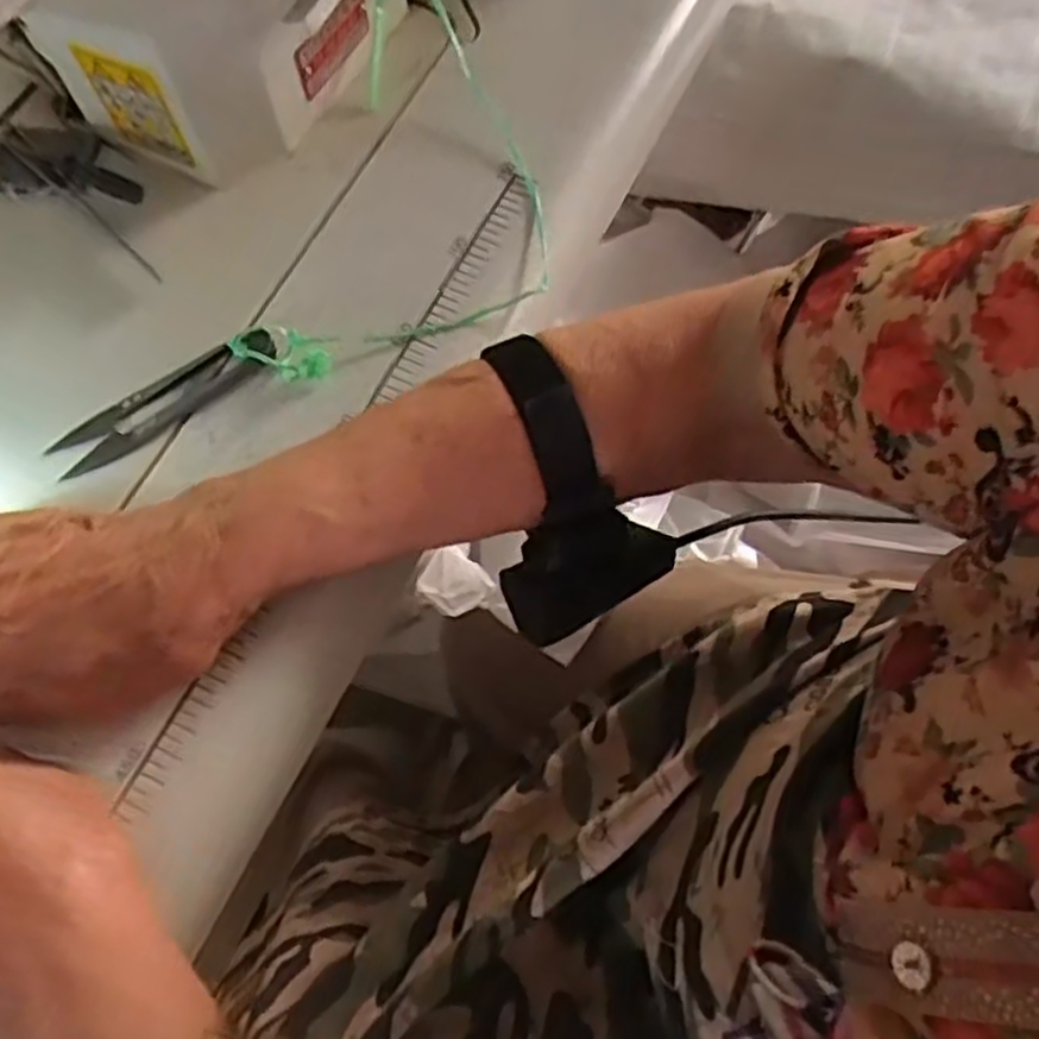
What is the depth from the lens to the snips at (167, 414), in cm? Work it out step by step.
Opposite edges: (45, 454), (267, 329)
Actual size across the view ≈ 10.5 cm
Size in pixels = sqrt((267 - 45)^2 + (454 - 329)^2) = 255 px
Focal length ≈ 880 px
Depth = focal length * actual size / size in pixels = 880 * 10.5 / 255 = 36.2 cm
